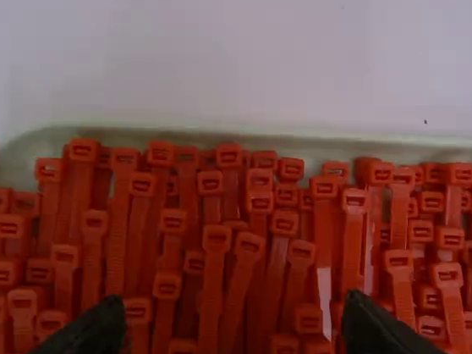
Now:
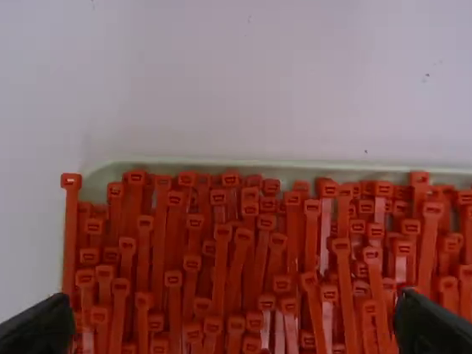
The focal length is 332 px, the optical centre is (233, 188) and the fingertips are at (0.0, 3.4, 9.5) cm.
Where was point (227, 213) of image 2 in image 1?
[224, 208]
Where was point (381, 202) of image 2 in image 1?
[457, 195]
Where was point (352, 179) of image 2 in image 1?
[409, 160]
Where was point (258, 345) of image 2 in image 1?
out of view
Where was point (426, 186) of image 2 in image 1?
out of view
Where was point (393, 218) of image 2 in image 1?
out of view
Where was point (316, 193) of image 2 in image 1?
[357, 180]
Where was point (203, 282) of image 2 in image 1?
[184, 316]
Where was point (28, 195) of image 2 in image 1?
out of view
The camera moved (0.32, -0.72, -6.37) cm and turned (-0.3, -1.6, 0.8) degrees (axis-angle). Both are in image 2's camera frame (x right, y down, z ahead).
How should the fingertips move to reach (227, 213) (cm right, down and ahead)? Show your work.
Match in image 1: (224, 208)
Lens distortion: small
Without the rotation = (224, 208) rotated by (0.3, 1.6, -0.8) degrees = (234, 206)
Parallax in x = 234 − 227 = 7 px, too small to triangulate
Estimated depth ≈ 18.1 cm
Right of the camera = (x − centre x) × depth / focal length = (227 − 233) × 18.1 / 332 = -0.3 cm
Down from the camera = (y − centre y) × depth / focal length = (213 − 188) × 18.1 / 332 = 1.4 cm
From the fingertips = (right, down, depth) − fingertips = (-0.3, 1.4, 18.1) − (0.0, 3.4, 9.5) = (-0.3, -2.0, 8.6) cm
Between the fingers? no
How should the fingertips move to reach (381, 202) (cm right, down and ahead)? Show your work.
Match in image 1: (457, 195)
Lens distortion: small
Without the rotation = (457, 195) rotated by (0.3, 1.6, -0.8) degrees = (471, 190)
Parallax in x = 471 − 381 = 90 px
Pixels from centre = 471 − 233 = 238 px
Depth = (focal length × move right − pixels from centre × move ahead) / parallax = (332 × 0.32 − 238 × (-6.37)) / 90 = (106.24 − (-1516.06)) / 90 = 1622.3 / 90 = 18.0 cm
Right of the camera = (x − centre x) × depth / focal length = (381 − 233) × 18.0 / 332 = 8.0 cm
Down from the camera = (y − centre y) × depth / focal length = (202 − 188) × 18.0 / 332 = 0.8 cm
From the fingertips = (right, down, depth) − fingertips = (8.0, 0.8, 18.0) − (0.0, 3.4, 9.5) = (8.0, -2.6, 8.5) cm
Between the fingers? no
